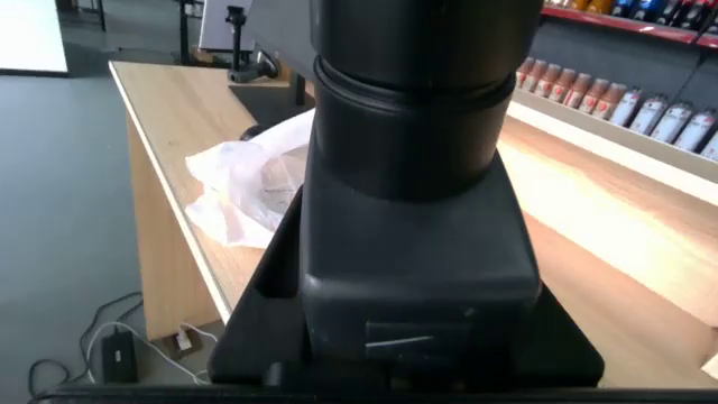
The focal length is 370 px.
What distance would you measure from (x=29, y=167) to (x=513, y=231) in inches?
107.59

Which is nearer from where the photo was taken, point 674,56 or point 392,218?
point 392,218

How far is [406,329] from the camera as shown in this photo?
63 mm

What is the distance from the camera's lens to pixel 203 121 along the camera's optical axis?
2.224ft

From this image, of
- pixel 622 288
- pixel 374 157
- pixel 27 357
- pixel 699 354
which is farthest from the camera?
pixel 27 357

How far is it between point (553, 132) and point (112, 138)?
2724mm

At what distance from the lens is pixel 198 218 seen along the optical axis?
0.37m

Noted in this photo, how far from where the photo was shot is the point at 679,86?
5.412 ft

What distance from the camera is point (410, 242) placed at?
65 mm

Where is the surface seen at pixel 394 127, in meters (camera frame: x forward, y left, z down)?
(0.061, -0.006, -0.012)

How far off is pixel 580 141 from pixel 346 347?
19.04 inches

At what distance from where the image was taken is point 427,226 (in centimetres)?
6.7

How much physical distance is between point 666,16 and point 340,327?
6.877ft

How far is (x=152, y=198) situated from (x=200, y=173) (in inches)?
29.24

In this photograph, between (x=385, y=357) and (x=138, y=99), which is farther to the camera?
(x=138, y=99)

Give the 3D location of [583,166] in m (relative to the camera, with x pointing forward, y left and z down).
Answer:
(0.539, -0.331, -0.054)

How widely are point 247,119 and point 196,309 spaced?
890 mm

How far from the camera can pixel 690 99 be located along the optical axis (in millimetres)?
1639

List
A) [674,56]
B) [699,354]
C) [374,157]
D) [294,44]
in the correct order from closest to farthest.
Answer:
1. [374,157]
2. [699,354]
3. [294,44]
4. [674,56]

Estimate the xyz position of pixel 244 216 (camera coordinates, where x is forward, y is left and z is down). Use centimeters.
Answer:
(39.8, 12.5, 1.4)

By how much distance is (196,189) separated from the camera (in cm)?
49.2

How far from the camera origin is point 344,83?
0.202 ft
